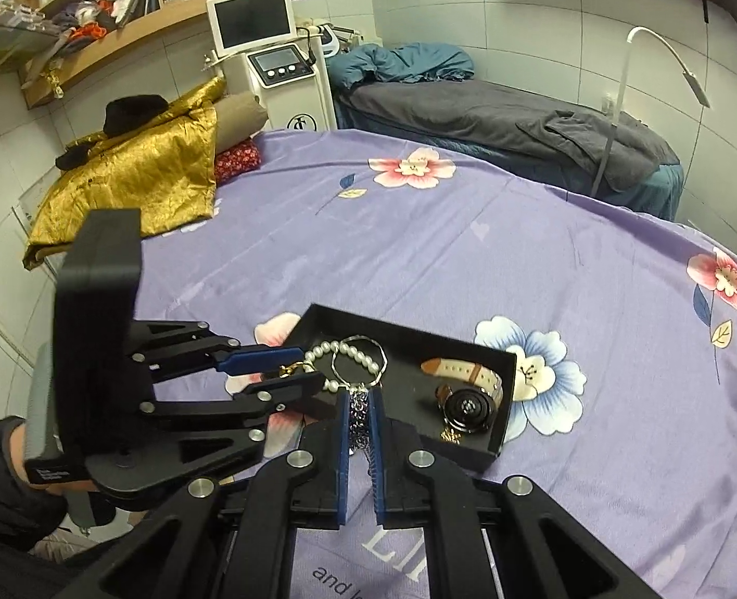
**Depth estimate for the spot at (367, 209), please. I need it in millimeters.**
Approx. 500 millimeters.

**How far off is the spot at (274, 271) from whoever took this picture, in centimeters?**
Approx. 41.5 centimeters.

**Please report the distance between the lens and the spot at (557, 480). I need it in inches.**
Approx. 7.6 inches.

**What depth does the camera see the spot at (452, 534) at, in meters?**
Approx. 0.053 meters.

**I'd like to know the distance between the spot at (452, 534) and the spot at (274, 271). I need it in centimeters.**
Approx. 40.0 centimeters.

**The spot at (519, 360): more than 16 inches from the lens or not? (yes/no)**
No.

